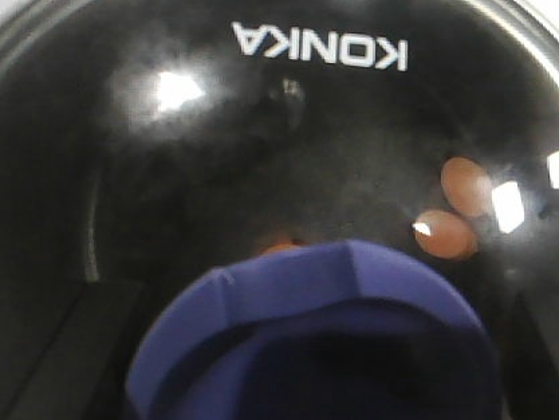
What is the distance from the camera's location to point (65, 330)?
0.094 metres

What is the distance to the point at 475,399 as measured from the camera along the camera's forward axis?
0.095 meters

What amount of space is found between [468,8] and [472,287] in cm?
9.4

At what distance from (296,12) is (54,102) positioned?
0.080 m

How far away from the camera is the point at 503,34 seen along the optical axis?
21.8 cm

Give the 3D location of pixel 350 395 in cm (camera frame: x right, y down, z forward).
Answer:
(1.0, 2.6, 9.4)

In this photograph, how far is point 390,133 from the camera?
0.745ft

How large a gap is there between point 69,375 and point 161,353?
0.037 feet

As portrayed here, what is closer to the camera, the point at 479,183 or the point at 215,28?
the point at 215,28

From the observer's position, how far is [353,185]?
23.1cm

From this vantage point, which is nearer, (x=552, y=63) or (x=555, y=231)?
(x=555, y=231)

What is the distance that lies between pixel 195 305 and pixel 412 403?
3.4cm

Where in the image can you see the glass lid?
(267, 117)

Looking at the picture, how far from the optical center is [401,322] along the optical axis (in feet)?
0.301

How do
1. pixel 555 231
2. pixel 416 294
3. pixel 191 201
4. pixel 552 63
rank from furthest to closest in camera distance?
1. pixel 191 201
2. pixel 552 63
3. pixel 555 231
4. pixel 416 294

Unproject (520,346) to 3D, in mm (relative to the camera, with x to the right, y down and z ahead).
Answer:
(38, 21, 102)

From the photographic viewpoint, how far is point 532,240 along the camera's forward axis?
20.0 cm

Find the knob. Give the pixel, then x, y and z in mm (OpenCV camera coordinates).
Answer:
(313,392), at (5, 25, 93)

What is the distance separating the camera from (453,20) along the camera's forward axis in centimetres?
22.1
